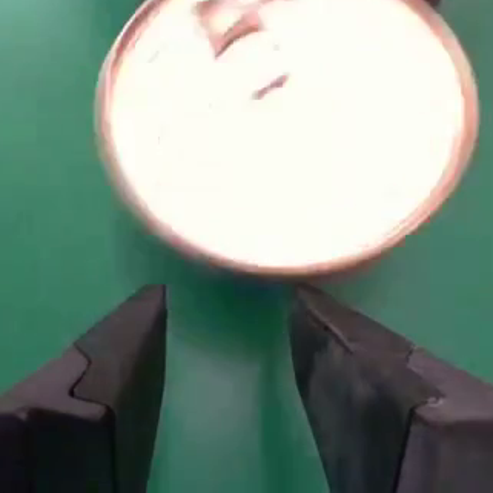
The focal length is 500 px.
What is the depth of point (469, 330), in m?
0.14
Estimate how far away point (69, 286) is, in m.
0.15
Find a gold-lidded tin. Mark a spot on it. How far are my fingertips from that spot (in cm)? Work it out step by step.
Where the fingertips would meet: pixel (234, 308), depth ≈ 11.0 cm
Gold-lidded tin: pixel (284, 92), depth ≈ 11.5 cm
Ahead = object depth - fingertip depth = 11.5 - 11.0 = 0.5 cm
Right of the fingertips ≈ 1.2 cm
Down from the fingertips ≈ -4.9 cm
Total distance = √(ahead² + right² + down²) = √(0.5² + 1.2² + (-4.9)²) = 5.1 cm
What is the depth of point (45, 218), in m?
0.16
